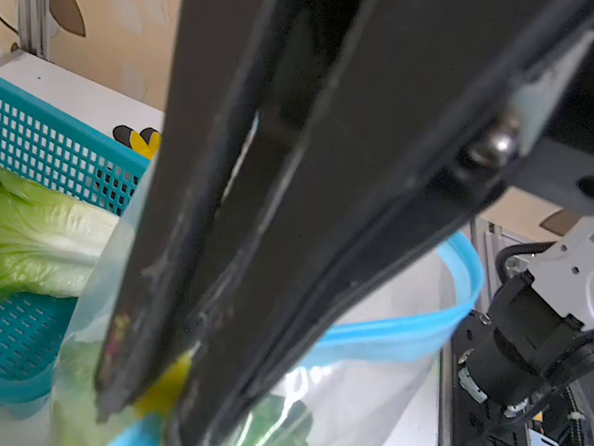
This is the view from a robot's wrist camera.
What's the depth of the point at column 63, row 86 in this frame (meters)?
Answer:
~0.708 meters.
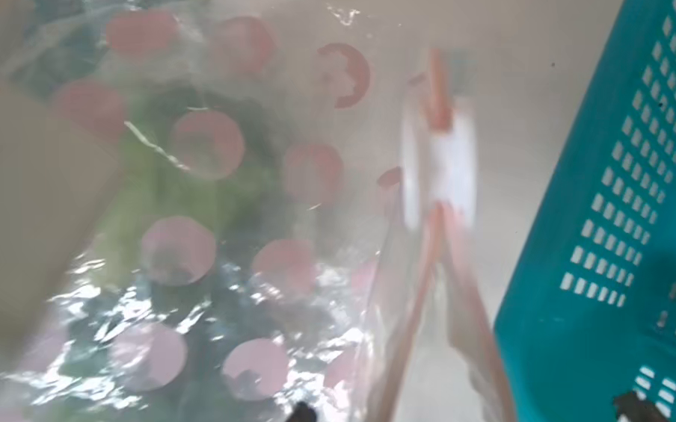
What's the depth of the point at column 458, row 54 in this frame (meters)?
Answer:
~0.316 meters.
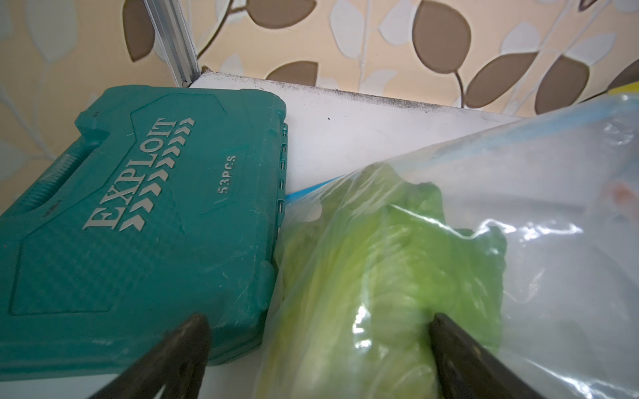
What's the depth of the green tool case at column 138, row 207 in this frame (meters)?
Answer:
~0.150 meters.
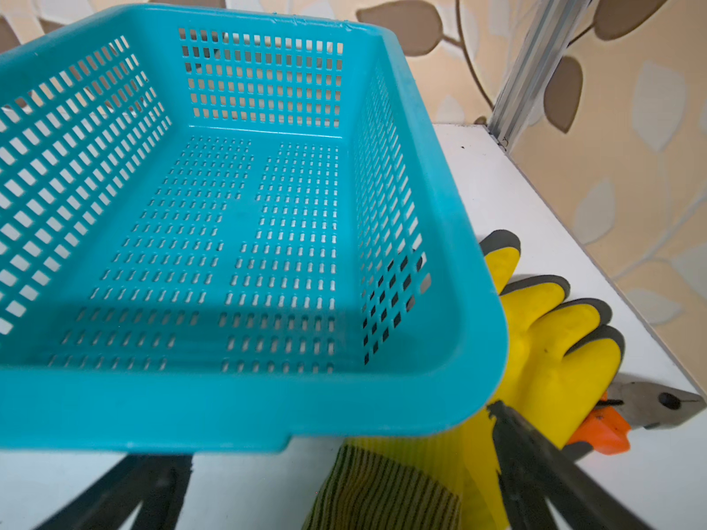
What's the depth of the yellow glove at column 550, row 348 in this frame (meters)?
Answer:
~0.183 meters.
